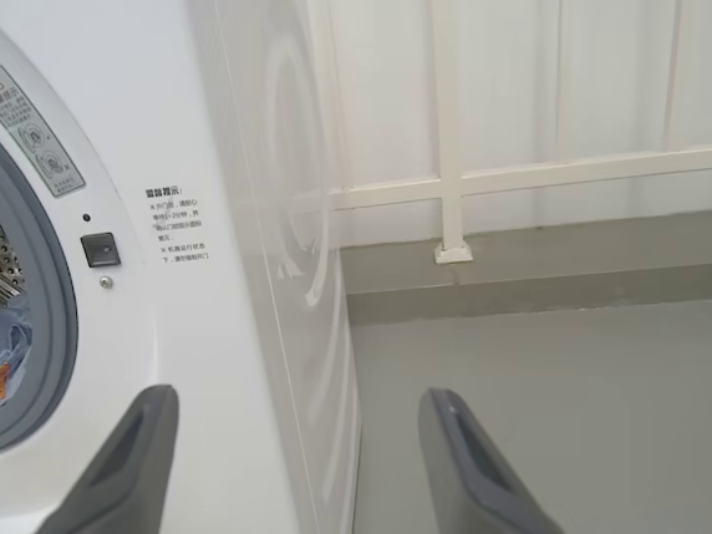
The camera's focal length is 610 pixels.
Please determine whether the surface at [687, 238] is closer to the camera than the surface at [447, 372].
Options: No | Yes
No
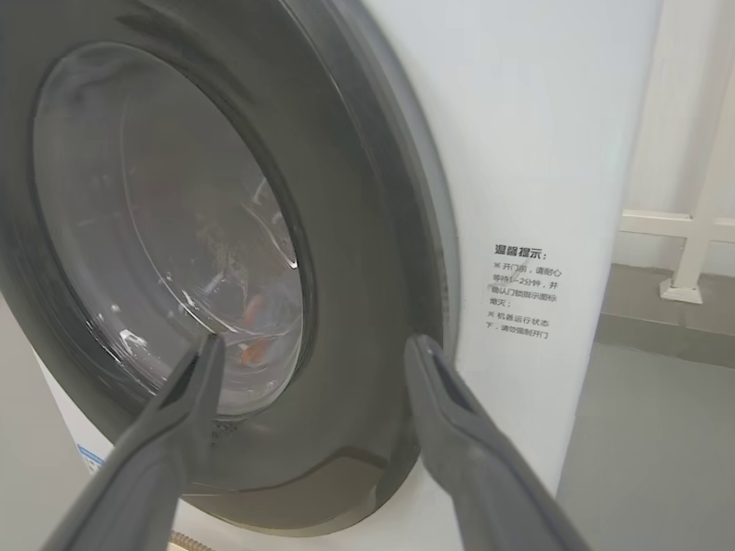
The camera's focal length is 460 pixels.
Please determine whether the surface at [266, 426] is closer to the camera than the surface at [722, 311].
Options: No | Yes
Yes
